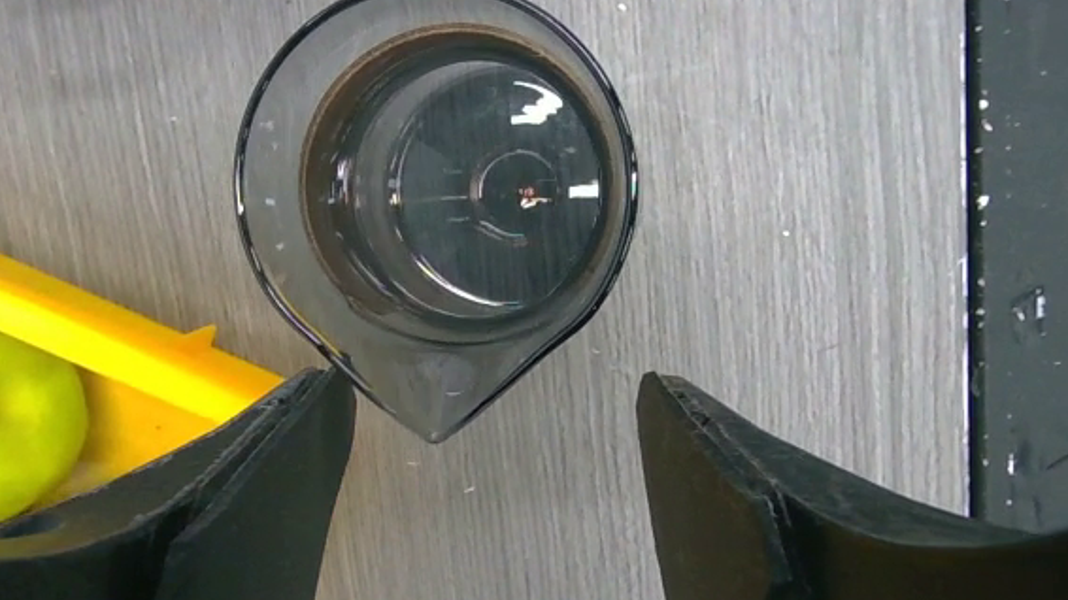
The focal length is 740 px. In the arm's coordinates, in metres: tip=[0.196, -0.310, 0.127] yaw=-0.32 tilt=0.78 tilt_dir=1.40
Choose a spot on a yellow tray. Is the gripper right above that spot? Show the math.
Yellow tray: pixel (163, 385)
Spot straight below the gripper: (543, 318)
Gap right in the picture ≈ -0.104 m
Gap up in the picture ≈ -0.013 m
Picture right, in the arm's axes = (cos(yaw), sin(yaw)) = (cos(-0.32), sin(-0.32)) = (0.949, -0.315)
Picture up, in the arm's axes = (-sin(yaw), cos(yaw)) = (0.315, 0.949)
Move = gap right · picture right + gap up · picture up = -0.104 · (0.949, -0.315) + (-0.013) · (0.315, 0.949) = (-0.103, 0.020) m
Goal = tip + move = (0.196, -0.310) + (-0.103, 0.020) = (0.093, -0.290) m
Distance to move = √((-0.103)² + 0.020²) = 0.105 m
Lined up (within 0.02 m)? 0.105 ≥ 0.02, so no
